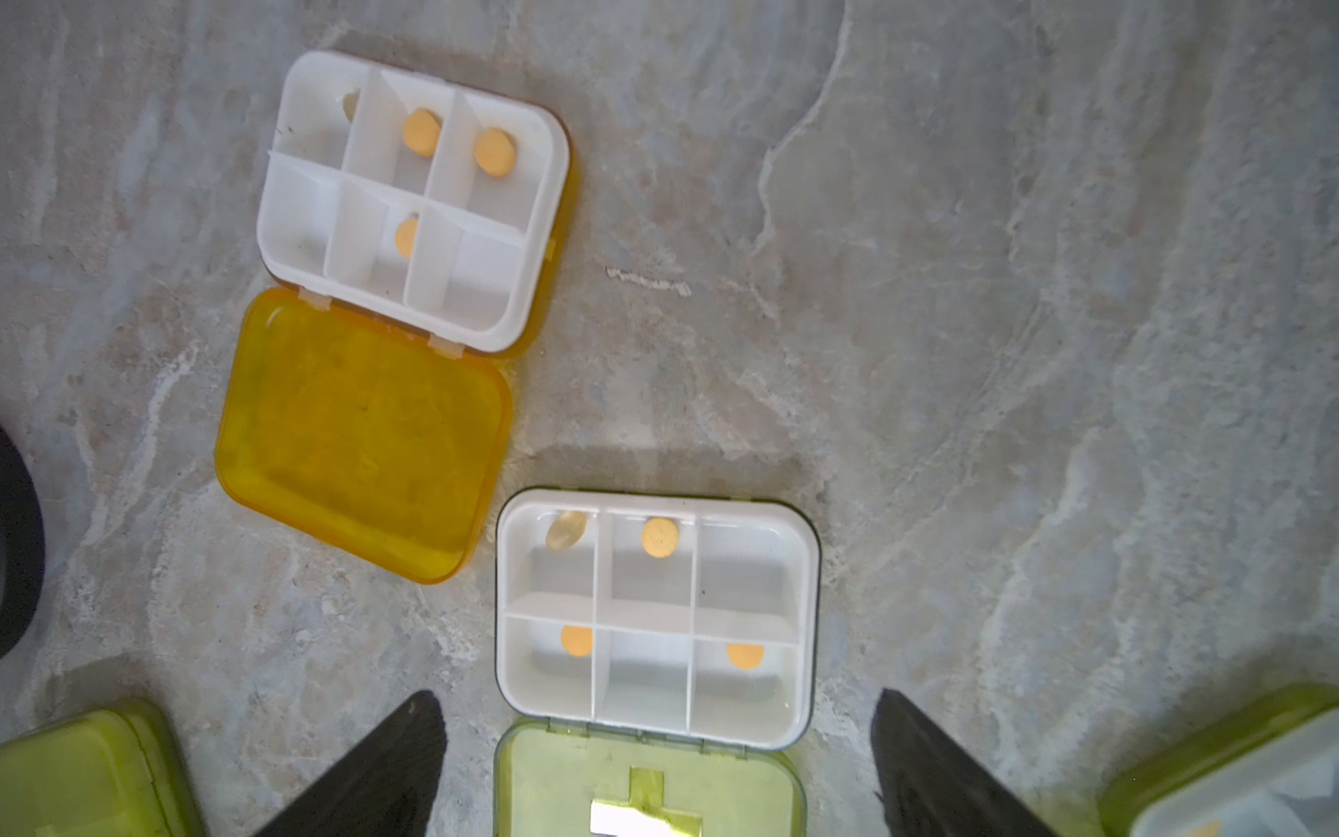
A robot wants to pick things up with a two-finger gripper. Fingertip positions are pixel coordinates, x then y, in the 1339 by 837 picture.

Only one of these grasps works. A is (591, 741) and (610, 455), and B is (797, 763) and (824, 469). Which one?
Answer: A

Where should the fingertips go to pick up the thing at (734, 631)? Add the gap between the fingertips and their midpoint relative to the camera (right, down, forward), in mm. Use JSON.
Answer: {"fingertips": [[647, 751], [660, 459]], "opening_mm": 90, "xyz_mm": [2, 50, 152]}

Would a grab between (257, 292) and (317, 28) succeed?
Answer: No

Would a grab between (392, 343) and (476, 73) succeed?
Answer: Yes

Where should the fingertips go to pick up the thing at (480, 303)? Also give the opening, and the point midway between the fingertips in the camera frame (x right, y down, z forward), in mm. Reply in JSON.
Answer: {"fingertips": [[386, 349], [455, 59]], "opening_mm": 90, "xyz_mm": [-75, -72, 155]}

